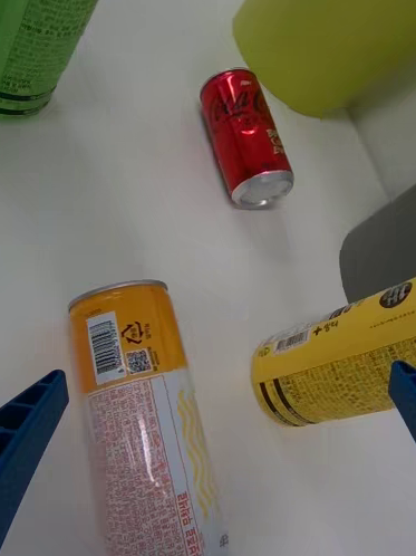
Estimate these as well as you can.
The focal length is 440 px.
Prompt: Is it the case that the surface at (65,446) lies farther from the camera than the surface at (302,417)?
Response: No.

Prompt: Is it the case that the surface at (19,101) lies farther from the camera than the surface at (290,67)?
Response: No.

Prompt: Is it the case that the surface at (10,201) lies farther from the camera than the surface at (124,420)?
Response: Yes.

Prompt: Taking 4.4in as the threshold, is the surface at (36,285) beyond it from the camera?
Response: Yes.

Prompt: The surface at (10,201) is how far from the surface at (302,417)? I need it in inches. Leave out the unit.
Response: 8.5

